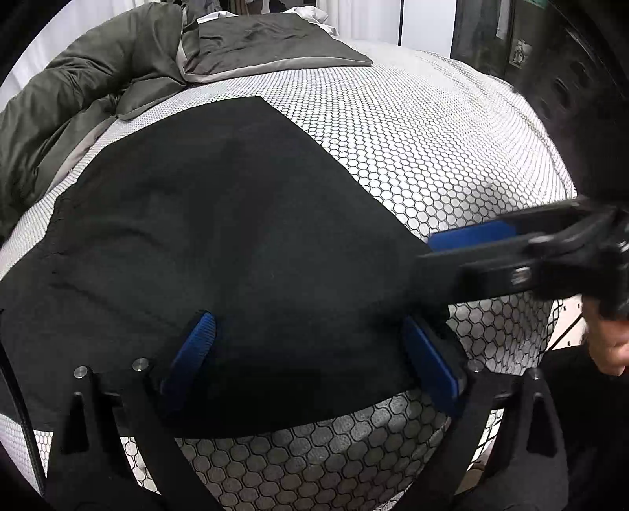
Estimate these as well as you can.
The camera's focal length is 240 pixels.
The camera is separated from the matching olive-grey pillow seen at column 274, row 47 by 491 millimetres.
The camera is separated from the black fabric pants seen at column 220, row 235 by 200 millimetres.
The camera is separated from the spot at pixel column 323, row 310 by 167 millimetres.
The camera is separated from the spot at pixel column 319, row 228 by 201 millimetres.
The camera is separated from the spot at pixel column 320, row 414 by 131 millimetres.
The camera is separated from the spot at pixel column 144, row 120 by 411 millimetres.
